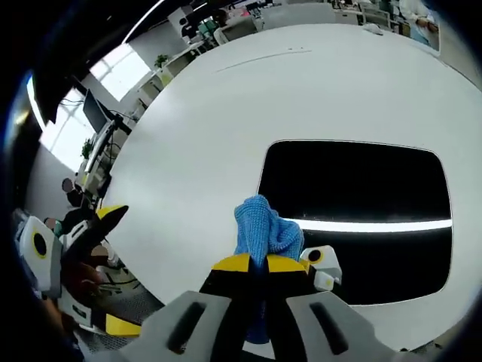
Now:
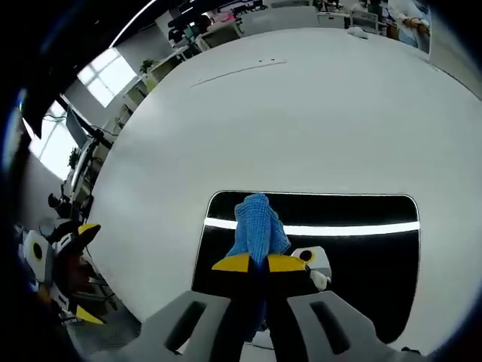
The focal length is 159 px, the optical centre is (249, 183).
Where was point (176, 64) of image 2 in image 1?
[192, 59]
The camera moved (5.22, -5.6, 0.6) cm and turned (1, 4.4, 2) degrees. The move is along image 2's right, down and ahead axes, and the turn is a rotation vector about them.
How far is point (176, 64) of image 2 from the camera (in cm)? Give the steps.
Match in image 1: (192, 59)
Lens distortion: too large to triangulate
Depth ≈ 287.3 cm
